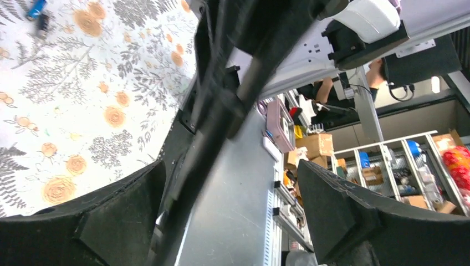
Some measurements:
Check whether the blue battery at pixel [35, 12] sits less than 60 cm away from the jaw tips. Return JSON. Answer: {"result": true}
